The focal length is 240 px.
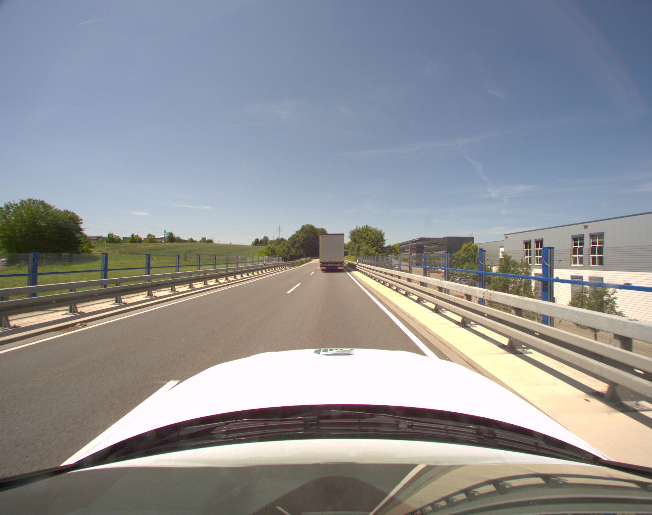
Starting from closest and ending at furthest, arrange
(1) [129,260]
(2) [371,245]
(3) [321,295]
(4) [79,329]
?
(4) [79,329] < (3) [321,295] < (2) [371,245] < (1) [129,260]

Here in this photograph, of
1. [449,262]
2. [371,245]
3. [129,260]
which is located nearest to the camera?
[449,262]

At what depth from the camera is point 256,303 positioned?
831 centimetres

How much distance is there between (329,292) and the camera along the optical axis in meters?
10.5

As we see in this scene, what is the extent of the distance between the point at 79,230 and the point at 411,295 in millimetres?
102869

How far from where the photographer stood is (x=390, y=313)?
6.45m

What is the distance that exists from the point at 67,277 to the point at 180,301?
230 feet

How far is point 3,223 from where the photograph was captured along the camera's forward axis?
61.1m

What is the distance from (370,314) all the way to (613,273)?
5156 centimetres

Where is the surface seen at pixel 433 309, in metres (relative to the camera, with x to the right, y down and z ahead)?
(2.68, 1.38, 6.39)

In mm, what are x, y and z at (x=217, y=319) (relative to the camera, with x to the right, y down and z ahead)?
(-2828, 1568, 6111)

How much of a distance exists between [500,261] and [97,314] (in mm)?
29419

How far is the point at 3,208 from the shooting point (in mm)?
60500

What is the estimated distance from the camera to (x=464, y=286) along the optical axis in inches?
199

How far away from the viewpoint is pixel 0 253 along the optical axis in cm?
6951

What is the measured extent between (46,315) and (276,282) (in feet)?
32.7

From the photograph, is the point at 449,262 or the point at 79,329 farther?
the point at 449,262

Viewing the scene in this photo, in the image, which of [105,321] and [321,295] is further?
[321,295]

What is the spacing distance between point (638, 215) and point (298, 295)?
50.6m

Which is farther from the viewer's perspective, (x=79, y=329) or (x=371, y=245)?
(x=371, y=245)

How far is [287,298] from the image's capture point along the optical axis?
29.4ft

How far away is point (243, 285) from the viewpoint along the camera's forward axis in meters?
13.9

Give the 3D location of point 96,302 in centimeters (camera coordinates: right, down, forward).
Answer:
(-737, 145, 770)
